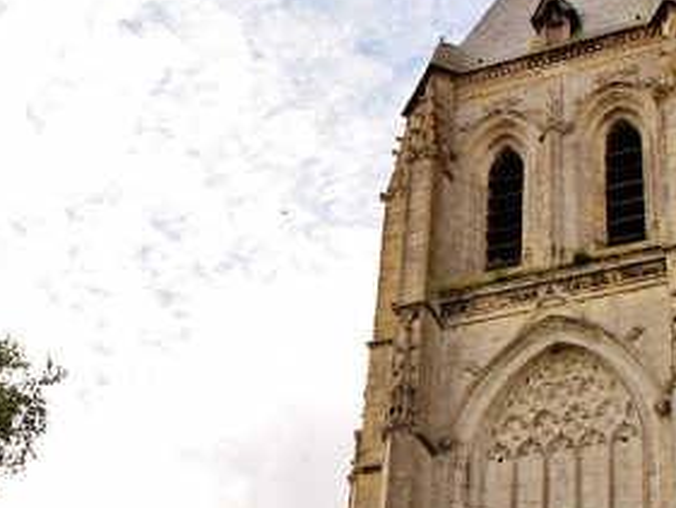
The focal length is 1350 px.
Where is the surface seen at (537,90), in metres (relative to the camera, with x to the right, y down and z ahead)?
(3.56, -2.91, 24.77)

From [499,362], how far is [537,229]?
282 centimetres

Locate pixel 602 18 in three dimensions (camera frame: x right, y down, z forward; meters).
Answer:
(4.83, -4.30, 25.51)

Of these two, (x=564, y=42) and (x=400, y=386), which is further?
(x=564, y=42)

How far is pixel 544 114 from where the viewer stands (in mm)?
24238

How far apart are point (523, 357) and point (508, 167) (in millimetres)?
4724

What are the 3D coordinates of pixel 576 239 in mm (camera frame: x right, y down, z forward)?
(3871, -217, 22362)

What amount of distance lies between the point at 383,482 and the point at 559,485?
99.9 inches

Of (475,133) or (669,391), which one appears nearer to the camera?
(669,391)

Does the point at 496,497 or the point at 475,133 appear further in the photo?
the point at 475,133

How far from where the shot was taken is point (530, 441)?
20140 mm

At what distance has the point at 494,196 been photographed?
2417cm

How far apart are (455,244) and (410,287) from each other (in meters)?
1.59

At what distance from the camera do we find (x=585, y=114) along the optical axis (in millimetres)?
23885

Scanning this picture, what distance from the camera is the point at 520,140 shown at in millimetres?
24399

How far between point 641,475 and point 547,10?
10.2m

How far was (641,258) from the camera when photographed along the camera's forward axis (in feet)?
68.8

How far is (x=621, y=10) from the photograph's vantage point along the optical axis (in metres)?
25.4

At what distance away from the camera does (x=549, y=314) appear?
832 inches

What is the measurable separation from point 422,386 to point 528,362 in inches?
65.6

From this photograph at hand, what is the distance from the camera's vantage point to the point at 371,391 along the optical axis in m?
21.7
